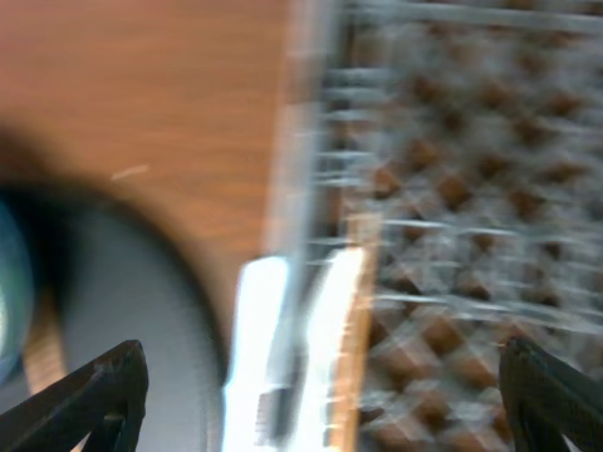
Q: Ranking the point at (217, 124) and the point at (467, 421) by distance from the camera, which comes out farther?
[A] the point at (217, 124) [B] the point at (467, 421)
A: [A]
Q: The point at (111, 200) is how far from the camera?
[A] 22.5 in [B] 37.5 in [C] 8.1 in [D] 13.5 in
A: [D]
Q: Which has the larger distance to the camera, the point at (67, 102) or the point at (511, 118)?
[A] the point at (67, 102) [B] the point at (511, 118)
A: [A]
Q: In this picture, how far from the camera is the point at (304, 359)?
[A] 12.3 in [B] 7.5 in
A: [A]
